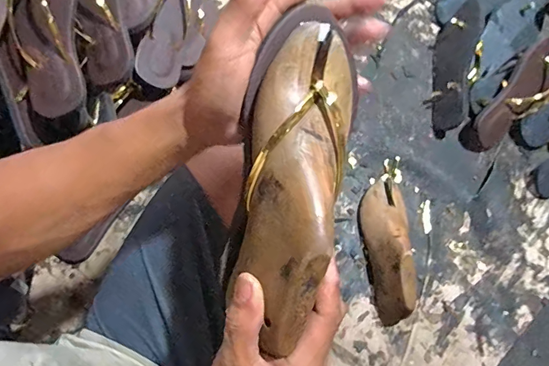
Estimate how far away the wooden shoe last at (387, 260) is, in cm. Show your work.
Opposite edges: (375, 181), (401, 320)
True span ~ 22.8 cm
Span in pixels = sqrt((401 - 375)**2 + (320 - 181)**2) = 141 px
Focal length ~ 410 px
Distance from the camera = focal length * true span / span in pixels = 410 * 22.8 / 141 = 66.3 cm
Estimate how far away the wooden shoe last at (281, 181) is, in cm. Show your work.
Opposite edges: (318, 5), (266, 358)
True span ~ 24.8 cm
Span in pixels = sqrt((318 - 266)**2 + (358 - 5)**2) = 357 px
Distance from the camera = focal length * true span / span in pixels = 410 * 24.8 / 357 = 28.5 cm
